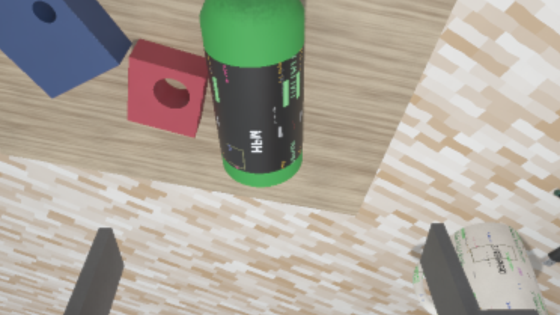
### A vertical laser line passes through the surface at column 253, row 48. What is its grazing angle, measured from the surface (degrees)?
82°

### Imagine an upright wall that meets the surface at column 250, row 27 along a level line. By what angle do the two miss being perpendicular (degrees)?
30°

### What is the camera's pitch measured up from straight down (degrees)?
44°

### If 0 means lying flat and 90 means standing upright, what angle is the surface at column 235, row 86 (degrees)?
16°

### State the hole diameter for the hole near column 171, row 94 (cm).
2.8 centimetres

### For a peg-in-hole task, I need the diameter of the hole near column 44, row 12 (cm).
1.5 centimetres

